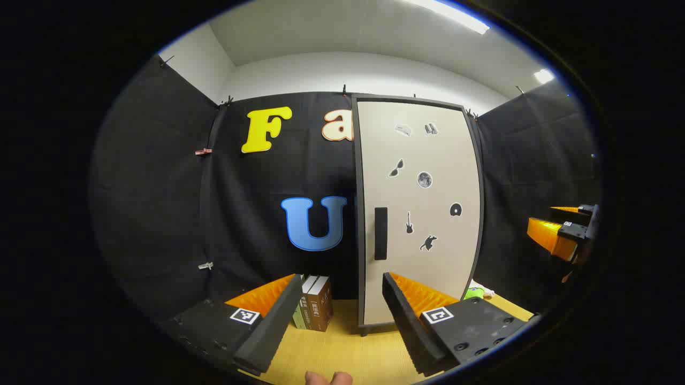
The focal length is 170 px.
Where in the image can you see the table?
(342, 353)

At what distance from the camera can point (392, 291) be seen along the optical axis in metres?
0.11

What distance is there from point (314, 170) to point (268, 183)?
0.843 ft

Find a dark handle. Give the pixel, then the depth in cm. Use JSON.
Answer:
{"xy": [380, 233], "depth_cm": 40.4}

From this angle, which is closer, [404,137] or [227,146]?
[404,137]

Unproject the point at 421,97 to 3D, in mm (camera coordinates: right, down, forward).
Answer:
(562, -773, 910)

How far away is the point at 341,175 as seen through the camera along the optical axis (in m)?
0.87

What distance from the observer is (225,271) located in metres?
0.73

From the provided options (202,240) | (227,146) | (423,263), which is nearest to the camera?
(423,263)

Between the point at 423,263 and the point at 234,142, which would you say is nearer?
the point at 423,263

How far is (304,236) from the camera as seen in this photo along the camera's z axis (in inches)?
33.12

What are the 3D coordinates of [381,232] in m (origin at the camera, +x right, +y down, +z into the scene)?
(0.099, 0.105, 0.404)

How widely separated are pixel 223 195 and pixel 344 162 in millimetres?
691

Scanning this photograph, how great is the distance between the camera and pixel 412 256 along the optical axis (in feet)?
1.36

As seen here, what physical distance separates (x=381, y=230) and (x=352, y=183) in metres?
0.49

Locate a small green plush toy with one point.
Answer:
(474,293)

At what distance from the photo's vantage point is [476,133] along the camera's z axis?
0.92m

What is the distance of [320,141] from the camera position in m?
0.87

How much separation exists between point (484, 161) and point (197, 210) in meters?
1.85

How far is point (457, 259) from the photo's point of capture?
1.322 ft
